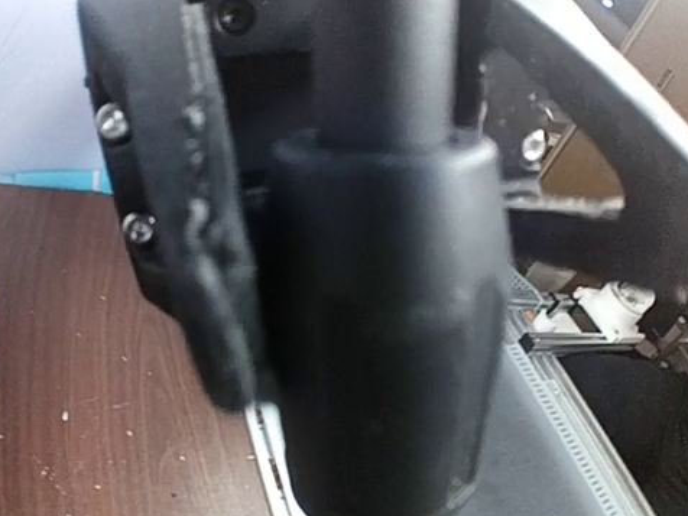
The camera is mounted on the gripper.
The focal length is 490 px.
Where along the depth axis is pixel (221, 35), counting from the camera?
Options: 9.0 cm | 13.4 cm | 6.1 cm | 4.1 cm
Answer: 9.0 cm
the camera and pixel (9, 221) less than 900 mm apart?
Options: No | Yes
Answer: Yes
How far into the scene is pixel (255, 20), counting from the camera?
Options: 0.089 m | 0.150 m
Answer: 0.089 m
